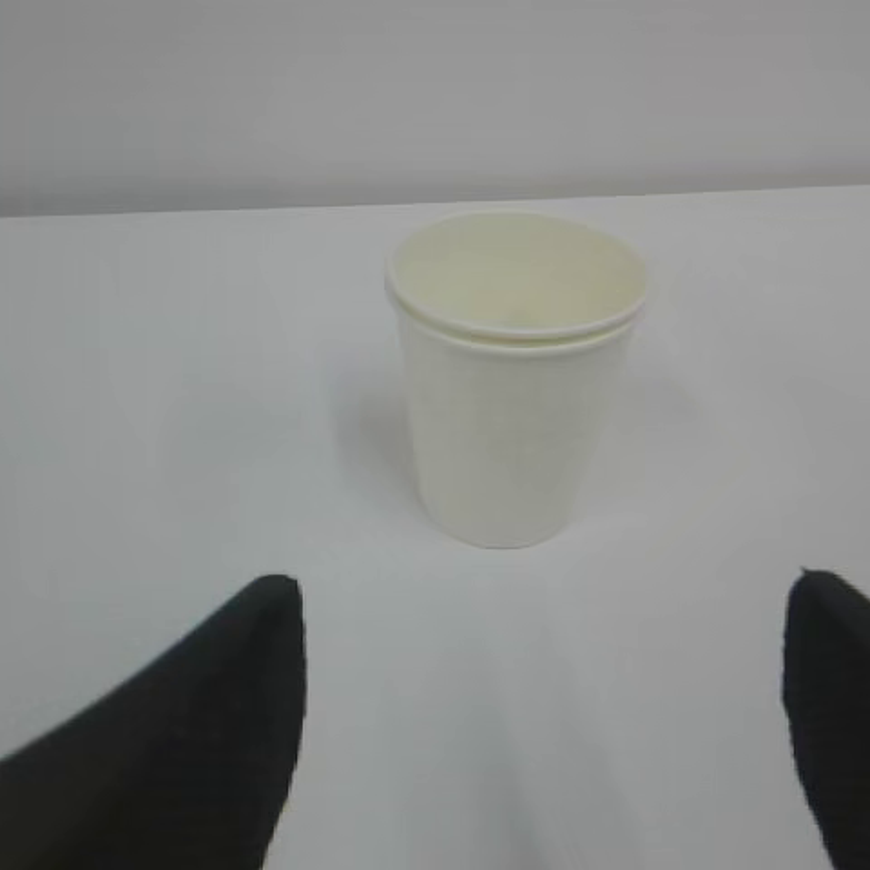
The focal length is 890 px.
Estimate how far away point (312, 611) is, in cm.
25.7
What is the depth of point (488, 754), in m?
0.227
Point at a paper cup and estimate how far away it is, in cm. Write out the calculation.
Pixel: (519, 303)
Edge pixels: (435, 521), (538, 214)
Apparent size = √((538 − 435)² + (521 − 214)²) = 324 px
Real size ≈ 10.2 cm
Distance = focal length × real size / apparent size = 890 × 10.2 / 324 = 28.0 cm
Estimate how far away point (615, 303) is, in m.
0.257
